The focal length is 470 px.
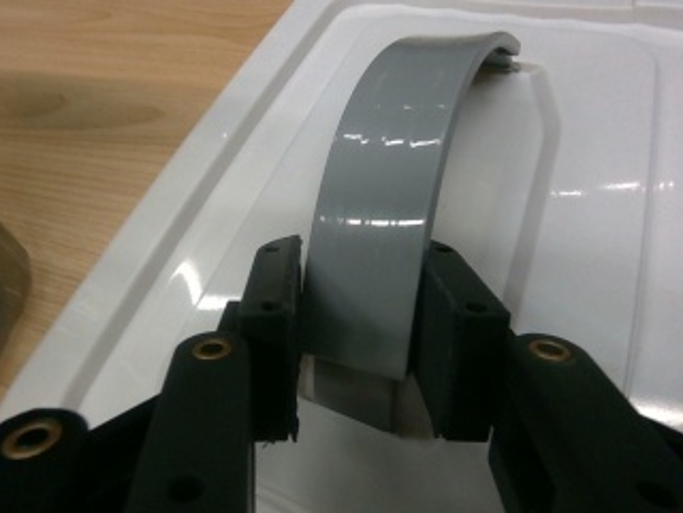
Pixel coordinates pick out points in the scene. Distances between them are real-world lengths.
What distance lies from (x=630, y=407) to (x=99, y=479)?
0.224 feet

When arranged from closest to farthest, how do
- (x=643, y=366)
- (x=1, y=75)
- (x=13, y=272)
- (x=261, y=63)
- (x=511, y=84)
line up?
(x=643, y=366)
(x=13, y=272)
(x=511, y=84)
(x=261, y=63)
(x=1, y=75)

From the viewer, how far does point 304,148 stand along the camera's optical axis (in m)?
0.160

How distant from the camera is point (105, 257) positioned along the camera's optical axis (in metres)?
0.142

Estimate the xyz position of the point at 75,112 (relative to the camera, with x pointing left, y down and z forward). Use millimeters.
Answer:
(111, -60, 185)

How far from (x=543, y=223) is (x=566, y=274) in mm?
17

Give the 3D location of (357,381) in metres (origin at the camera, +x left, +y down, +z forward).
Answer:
(-0.003, 0.024, 0.090)

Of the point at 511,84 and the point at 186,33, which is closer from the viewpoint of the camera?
the point at 511,84

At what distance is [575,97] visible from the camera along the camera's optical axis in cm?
15.9

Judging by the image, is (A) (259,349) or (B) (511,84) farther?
(B) (511,84)

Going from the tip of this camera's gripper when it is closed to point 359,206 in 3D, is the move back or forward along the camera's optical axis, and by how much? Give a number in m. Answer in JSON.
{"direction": "back", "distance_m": 0.026}

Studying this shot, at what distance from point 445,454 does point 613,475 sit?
0.042m

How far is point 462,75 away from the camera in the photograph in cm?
9.3

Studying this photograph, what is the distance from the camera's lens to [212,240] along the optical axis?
142 millimetres

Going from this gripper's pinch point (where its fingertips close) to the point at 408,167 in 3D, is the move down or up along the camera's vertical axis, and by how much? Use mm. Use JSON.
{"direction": "up", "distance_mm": 23}

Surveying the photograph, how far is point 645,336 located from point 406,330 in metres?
0.069

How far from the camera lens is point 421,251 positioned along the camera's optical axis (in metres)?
0.084

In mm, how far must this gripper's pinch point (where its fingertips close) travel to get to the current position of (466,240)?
42

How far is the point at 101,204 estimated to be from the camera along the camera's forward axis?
0.156 meters

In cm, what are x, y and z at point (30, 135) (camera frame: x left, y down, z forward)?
(12.8, -5.0, 18.0)

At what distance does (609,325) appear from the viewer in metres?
0.117

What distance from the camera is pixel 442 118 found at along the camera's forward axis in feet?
0.289

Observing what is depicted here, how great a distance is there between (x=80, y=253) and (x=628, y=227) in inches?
6.45

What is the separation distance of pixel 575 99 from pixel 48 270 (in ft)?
0.597

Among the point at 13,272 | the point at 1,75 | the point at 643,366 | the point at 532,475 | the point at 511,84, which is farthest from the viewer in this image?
the point at 1,75

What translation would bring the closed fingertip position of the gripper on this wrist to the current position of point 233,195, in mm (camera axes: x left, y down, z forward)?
(36, -26, 38)

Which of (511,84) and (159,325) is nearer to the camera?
(159,325)
